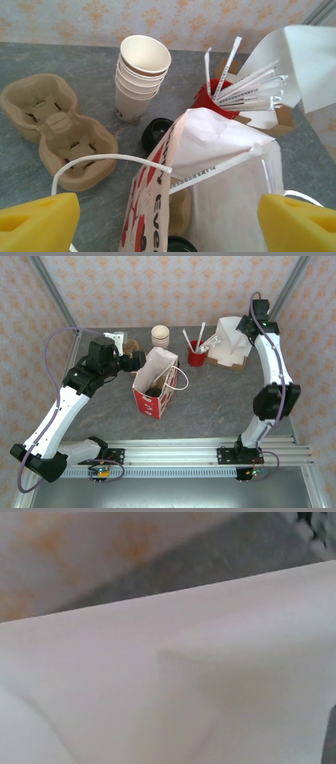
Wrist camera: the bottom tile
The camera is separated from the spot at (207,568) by 46.2 centimetres.
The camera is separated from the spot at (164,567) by 47.1 centimetres.
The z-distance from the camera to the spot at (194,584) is 45.5 centimetres.
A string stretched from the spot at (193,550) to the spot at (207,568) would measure 2.8 centimetres.
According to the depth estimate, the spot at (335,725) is 36.7 centimetres from the camera.
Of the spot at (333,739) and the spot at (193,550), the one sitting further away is the spot at (193,550).
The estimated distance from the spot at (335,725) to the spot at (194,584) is 19.2 centimetres.
